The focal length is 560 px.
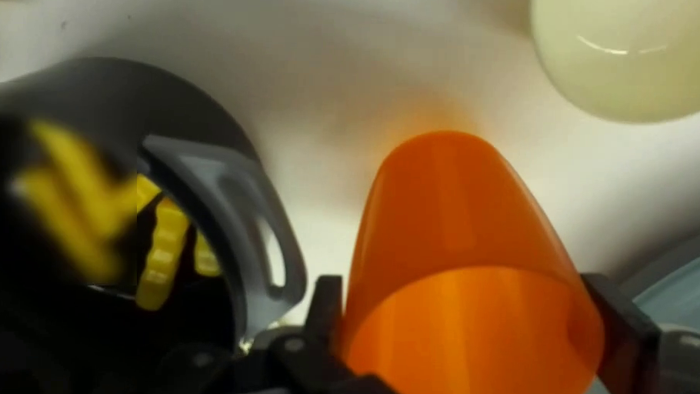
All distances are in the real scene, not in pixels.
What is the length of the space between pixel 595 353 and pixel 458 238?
46 mm

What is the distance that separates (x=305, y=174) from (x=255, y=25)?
0.196ft

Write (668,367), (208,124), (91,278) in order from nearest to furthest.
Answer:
(668,367), (208,124), (91,278)

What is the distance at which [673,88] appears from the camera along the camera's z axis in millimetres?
185

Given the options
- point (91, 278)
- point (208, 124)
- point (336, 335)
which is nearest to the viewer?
point (336, 335)

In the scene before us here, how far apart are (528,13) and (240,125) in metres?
0.113

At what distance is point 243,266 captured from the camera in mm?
149

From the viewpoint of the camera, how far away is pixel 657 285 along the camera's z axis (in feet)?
0.732

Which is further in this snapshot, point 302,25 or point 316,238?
point 316,238

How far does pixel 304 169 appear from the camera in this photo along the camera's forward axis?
0.228 metres

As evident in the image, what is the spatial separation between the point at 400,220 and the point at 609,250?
131mm

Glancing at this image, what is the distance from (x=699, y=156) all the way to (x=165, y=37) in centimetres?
21.0

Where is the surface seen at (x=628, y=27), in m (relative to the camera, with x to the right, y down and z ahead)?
(0.090, -0.055, 0.187)

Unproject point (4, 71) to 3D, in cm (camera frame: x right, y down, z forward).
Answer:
(-12.8, -4.6, 21.1)

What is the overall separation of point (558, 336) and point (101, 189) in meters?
0.167

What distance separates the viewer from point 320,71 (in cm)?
21.2

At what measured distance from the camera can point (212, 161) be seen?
0.454 feet

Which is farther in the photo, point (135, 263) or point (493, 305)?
point (135, 263)

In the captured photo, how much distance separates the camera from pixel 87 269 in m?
0.226

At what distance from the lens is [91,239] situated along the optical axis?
21.9cm

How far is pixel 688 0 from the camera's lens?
0.178 metres

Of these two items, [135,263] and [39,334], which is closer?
[39,334]

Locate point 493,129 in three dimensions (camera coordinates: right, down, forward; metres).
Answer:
(0.056, -0.026, 0.221)
